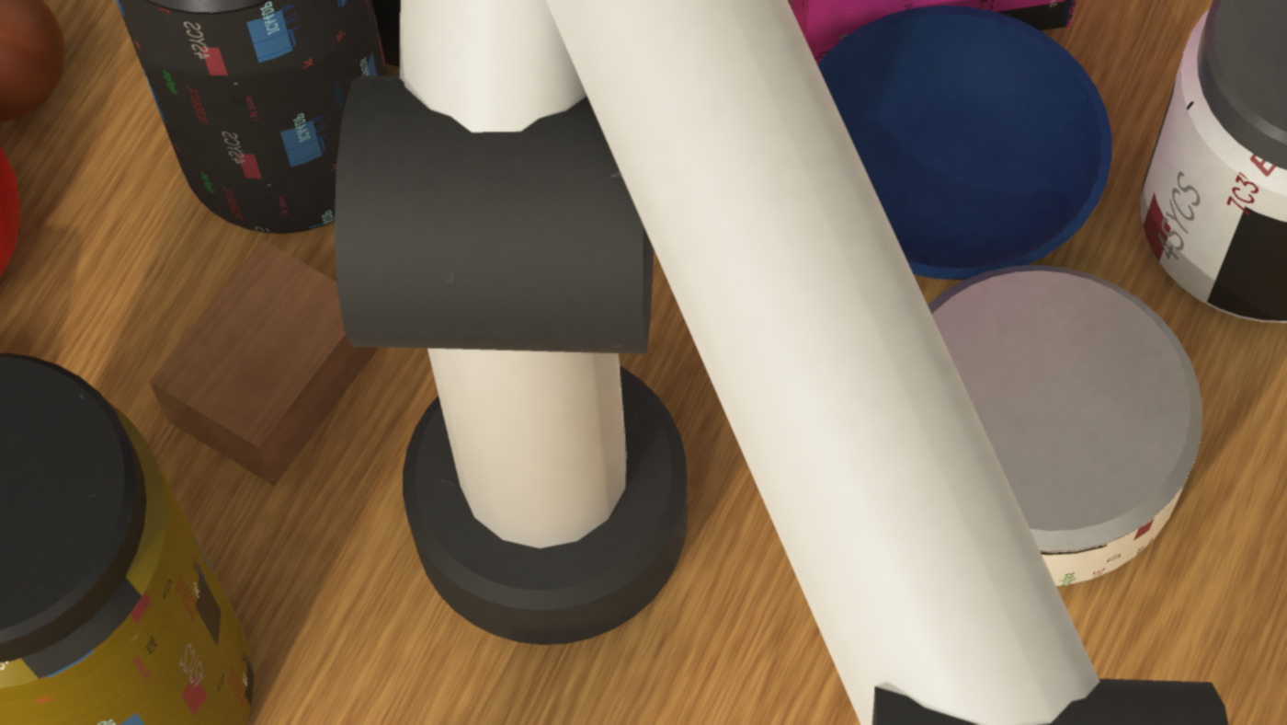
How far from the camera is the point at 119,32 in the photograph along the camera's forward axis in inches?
29.27

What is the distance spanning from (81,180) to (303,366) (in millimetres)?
111

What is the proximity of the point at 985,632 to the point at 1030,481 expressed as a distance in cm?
20.4

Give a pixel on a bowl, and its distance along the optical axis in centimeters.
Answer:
(971,135), 71.4 centimeters

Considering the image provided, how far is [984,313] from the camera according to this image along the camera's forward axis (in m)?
0.653

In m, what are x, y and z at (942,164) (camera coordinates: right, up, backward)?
(0.089, 0.059, -0.710)

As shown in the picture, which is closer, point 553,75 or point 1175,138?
point 553,75

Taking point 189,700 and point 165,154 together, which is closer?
point 189,700

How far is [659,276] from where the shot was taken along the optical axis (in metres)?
0.701

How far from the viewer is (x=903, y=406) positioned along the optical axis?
44.1 cm

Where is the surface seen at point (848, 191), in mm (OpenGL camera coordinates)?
(39, 32, -455)

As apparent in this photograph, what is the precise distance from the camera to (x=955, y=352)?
25.53 inches

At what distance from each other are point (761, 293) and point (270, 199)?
274mm

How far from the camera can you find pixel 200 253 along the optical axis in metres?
0.708

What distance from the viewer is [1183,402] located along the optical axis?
0.640 m

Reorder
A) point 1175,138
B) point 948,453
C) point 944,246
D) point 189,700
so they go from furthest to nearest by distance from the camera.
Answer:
1. point 944,246
2. point 1175,138
3. point 189,700
4. point 948,453

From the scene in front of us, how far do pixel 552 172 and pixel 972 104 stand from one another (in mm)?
264

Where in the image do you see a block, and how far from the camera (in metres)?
[262, 364], 0.661 metres

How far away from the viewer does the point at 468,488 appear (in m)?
0.613
